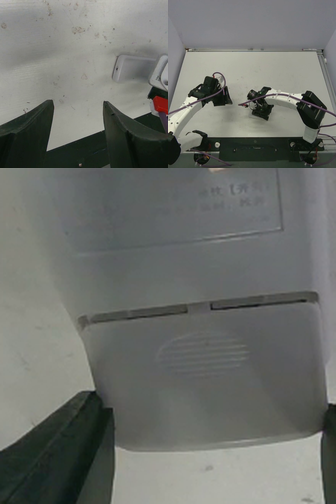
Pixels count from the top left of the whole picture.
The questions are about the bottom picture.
distance camera the spot at (11, 488)
No need to be exact. Answer in a sentence.

The range from the camera to the spot at (11, 488) is 9 centimeters.

Okay, the spot at (90, 245) versus the spot at (20, 241): which one's closer to the camera? Answer in a sentence.

Checking the spot at (90, 245) against the spot at (20, 241), the one with less depth is the spot at (90, 245).

From this vantage point, how far off is the spot at (127, 336)? No need to be exact. Answer in a sentence.

In camera coordinates, the spot at (127, 336) has a depth of 13 centimeters.

Are the camera and the spot at (125, 432) more than 9 centimeters apart? Return a boolean.

true

which is deeper the spot at (159, 312) or the spot at (6, 430)
Answer in a sentence.

Comparing how far the spot at (159, 312) and the spot at (6, 430) are from the camera, the farther is the spot at (6, 430).

